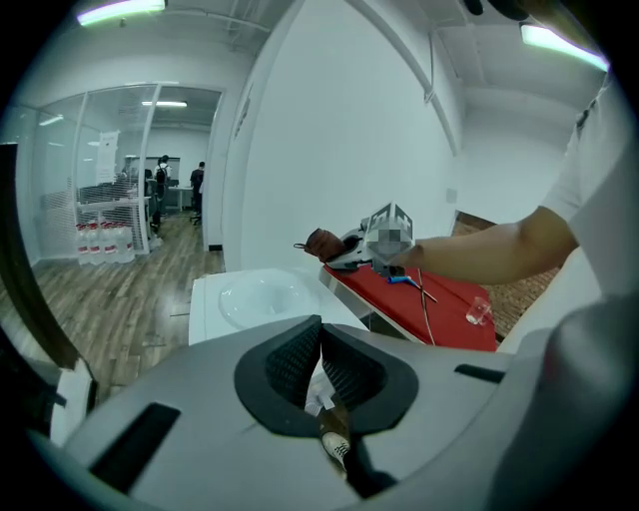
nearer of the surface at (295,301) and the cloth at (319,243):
the surface at (295,301)
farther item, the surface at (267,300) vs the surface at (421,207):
the surface at (421,207)
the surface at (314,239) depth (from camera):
13.2 inches
